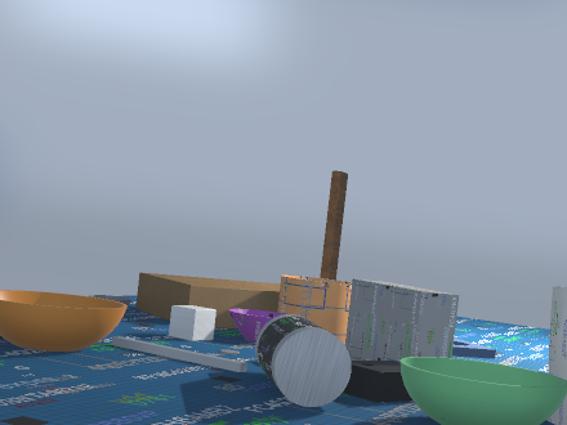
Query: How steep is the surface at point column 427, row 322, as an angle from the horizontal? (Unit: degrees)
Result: 90
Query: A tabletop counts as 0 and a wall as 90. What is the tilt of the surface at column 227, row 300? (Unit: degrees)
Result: 90
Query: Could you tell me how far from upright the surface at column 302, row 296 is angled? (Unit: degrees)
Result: 0
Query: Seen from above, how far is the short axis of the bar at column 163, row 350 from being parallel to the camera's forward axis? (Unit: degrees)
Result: 33
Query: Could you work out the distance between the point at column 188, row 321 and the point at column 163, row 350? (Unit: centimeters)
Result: 13.0
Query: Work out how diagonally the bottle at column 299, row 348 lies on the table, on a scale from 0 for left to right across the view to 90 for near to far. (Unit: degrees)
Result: 81
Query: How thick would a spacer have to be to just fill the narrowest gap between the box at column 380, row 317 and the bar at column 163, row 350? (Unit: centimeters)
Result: 14.6
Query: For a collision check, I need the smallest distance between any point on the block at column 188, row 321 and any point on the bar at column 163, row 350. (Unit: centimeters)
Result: 10.3
